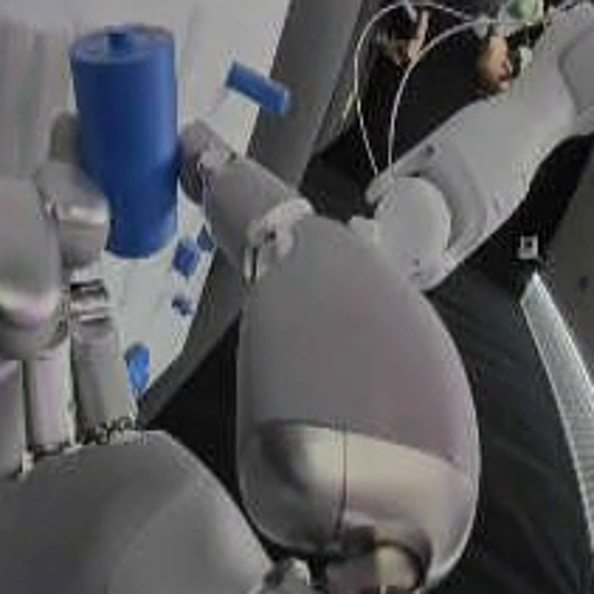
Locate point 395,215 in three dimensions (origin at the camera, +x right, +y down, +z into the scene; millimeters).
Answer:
(106, -65, 407)

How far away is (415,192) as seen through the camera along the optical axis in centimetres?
40.7

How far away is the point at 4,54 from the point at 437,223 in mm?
403

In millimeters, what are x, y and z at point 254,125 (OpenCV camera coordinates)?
(-36, -133, 357)

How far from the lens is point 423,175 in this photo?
0.44 metres

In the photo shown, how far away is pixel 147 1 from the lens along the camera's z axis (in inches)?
5.49

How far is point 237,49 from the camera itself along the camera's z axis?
245mm

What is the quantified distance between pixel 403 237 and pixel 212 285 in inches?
9.46

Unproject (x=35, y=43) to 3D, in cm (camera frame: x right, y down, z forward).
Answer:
(-8.5, -7.0, 9.4)

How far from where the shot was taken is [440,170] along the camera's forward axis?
434mm

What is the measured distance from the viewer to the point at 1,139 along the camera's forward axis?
3.88 inches

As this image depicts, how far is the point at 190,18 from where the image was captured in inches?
6.87

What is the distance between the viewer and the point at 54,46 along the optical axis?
102 millimetres

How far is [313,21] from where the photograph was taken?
407 mm

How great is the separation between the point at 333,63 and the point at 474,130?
284 millimetres

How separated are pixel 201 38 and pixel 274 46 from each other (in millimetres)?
137
